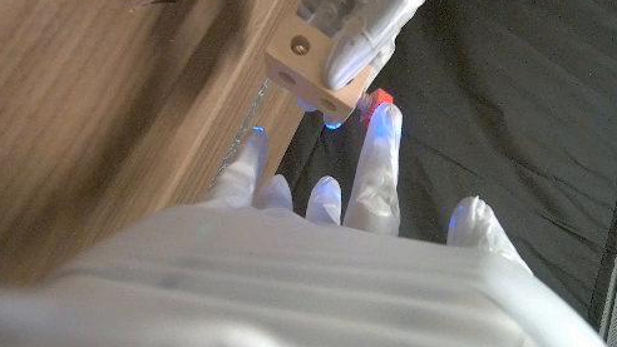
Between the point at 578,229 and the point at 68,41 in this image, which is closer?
the point at 68,41

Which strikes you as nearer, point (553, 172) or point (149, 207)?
point (149, 207)

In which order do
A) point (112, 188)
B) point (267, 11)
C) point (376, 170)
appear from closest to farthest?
point (376, 170), point (112, 188), point (267, 11)

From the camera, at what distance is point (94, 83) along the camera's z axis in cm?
17.3

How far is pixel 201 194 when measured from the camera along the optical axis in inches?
13.62

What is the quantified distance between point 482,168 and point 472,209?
2.060 feet

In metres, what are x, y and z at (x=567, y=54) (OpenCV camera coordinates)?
(0.679, -0.289, 0.666)

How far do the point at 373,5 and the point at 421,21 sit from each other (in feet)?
2.198

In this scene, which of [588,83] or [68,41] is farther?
[588,83]

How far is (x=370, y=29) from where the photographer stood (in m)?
0.139

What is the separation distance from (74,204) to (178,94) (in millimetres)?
98

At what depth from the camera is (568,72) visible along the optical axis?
0.659 m

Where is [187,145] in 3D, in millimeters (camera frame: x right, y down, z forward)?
(-111, -23, 279)

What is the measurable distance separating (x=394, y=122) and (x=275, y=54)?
7.4 centimetres

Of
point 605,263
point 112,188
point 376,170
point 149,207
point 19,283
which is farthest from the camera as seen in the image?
point 605,263

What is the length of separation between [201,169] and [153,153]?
0.272ft

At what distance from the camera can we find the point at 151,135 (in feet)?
0.755

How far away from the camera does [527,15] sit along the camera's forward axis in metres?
0.682

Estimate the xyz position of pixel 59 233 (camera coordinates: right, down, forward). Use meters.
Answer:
(-0.152, 0.035, 0.193)

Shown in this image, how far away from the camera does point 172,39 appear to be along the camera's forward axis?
0.688 feet

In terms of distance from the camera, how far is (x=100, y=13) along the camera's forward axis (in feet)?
0.525

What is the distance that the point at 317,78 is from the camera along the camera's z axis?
0.526 ft

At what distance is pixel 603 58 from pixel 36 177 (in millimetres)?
1088
